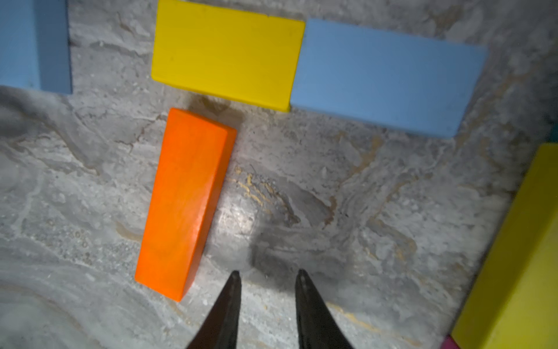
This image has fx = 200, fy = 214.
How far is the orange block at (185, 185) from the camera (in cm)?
9.7
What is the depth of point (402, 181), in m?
0.089
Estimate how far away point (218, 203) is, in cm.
10.5
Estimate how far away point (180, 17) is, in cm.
7.7
